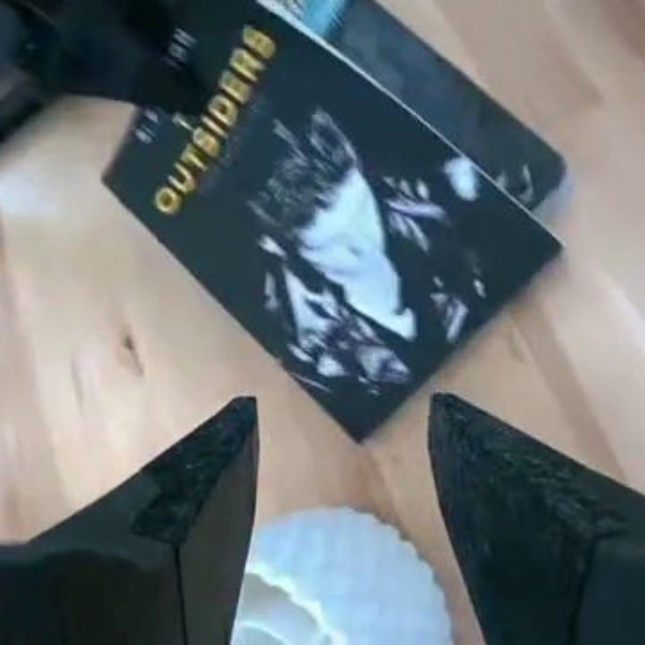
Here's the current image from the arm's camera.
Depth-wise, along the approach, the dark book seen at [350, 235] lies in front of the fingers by 19.3 centimetres.
